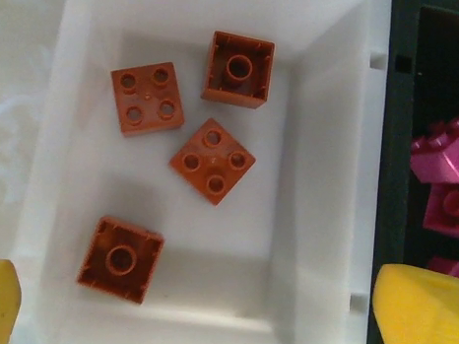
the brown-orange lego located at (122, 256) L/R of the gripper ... Left
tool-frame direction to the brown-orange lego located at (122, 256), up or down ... Down
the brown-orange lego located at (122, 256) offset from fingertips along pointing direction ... 0.069 m
